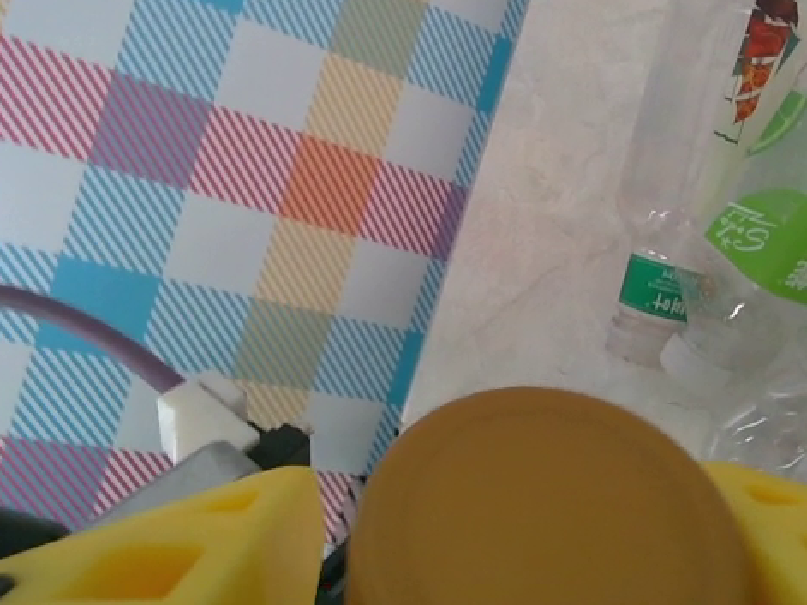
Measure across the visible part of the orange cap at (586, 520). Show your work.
Real size: about 3.9 cm
Edges: (357, 520), (732, 520)
Size in the image = 732 - 357 = 375 px
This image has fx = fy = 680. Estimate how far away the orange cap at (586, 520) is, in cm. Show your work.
Distance = focal length * real size / size in the image = 680 * 3.9 / 375 = 7.1 cm
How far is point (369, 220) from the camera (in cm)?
72.0
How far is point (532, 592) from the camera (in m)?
0.06
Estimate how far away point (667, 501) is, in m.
0.07
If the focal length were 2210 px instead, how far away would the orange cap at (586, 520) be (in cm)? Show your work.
Distance = focal length * real size / size in the image = 2210 * 3.9 / 375 = 23.0 cm
